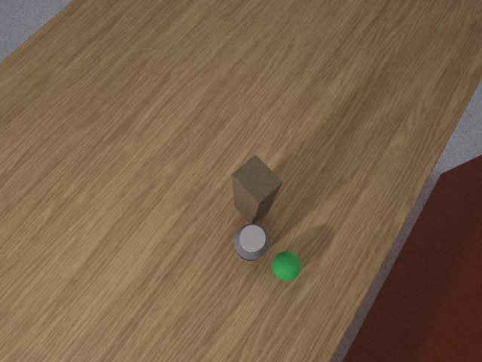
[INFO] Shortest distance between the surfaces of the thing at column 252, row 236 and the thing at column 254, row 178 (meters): 0.01
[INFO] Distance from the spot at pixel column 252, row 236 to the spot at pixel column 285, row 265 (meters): 0.11
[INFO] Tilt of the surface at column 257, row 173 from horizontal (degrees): 0
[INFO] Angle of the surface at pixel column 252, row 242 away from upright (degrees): 90
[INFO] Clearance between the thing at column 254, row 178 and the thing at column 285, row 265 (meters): 0.06
